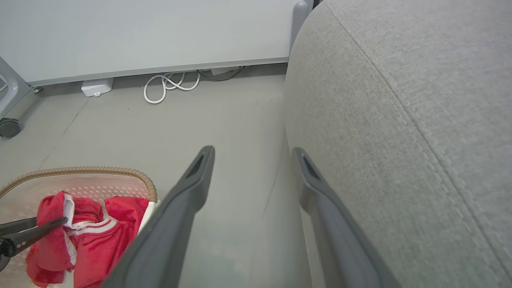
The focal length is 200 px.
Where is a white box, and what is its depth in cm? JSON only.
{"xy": [96, 87], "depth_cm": 67.5}
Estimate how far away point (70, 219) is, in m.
0.29
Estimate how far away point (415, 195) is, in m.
0.11
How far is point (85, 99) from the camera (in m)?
0.68
